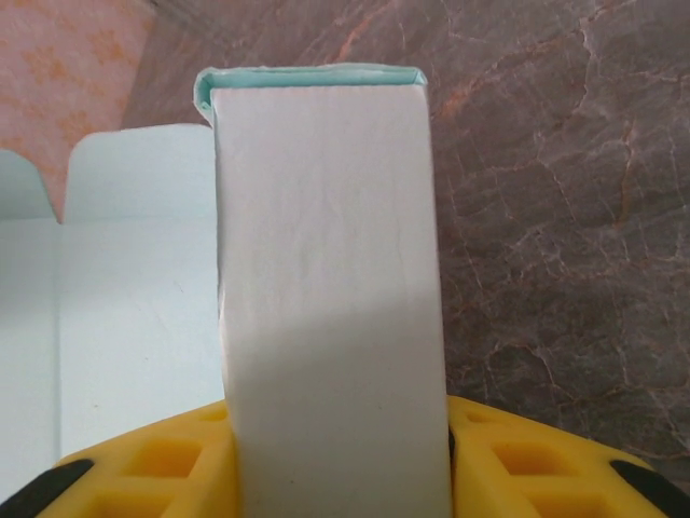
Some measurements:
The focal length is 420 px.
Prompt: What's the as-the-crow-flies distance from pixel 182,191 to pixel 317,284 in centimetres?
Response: 12.8 cm

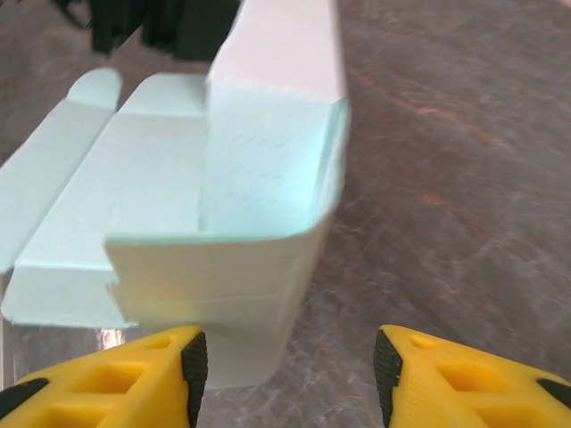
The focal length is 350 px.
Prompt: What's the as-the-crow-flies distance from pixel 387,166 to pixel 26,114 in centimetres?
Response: 40.0 cm

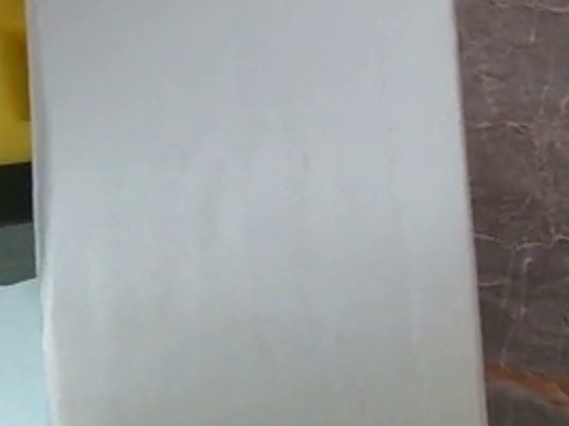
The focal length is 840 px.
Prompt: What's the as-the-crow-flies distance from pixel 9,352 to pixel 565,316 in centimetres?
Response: 16.6 cm

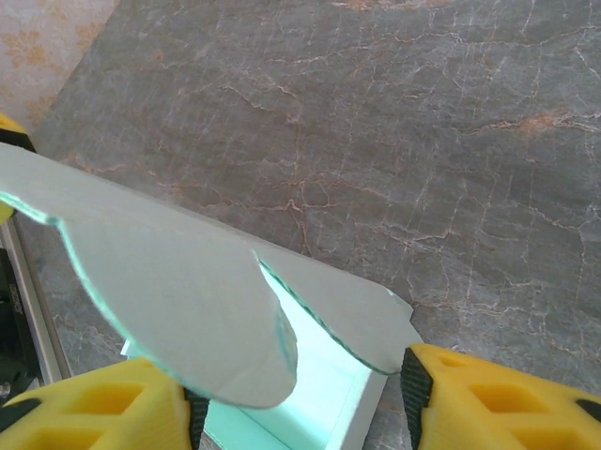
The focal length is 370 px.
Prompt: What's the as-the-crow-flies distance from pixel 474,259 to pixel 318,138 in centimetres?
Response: 13.1 cm

